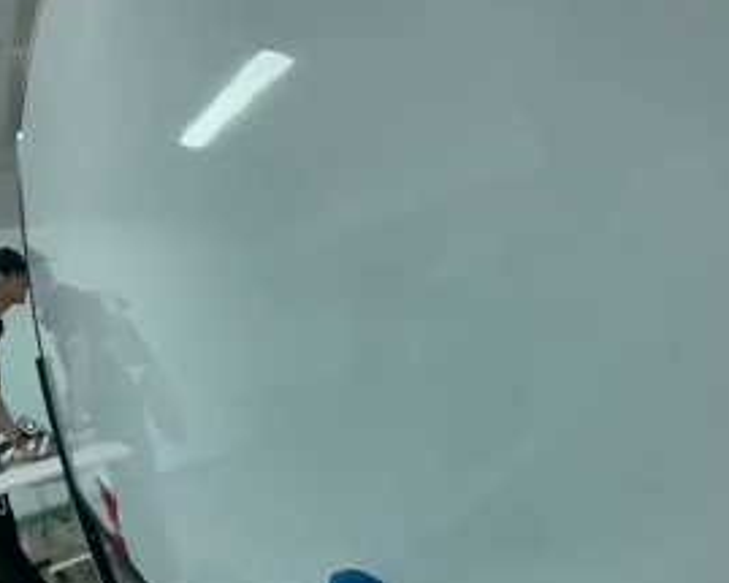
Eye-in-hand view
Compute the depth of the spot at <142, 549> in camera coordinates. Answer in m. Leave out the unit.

0.292

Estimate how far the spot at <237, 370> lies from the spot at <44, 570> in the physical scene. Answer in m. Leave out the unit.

2.779

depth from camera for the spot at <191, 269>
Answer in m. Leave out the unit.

0.144

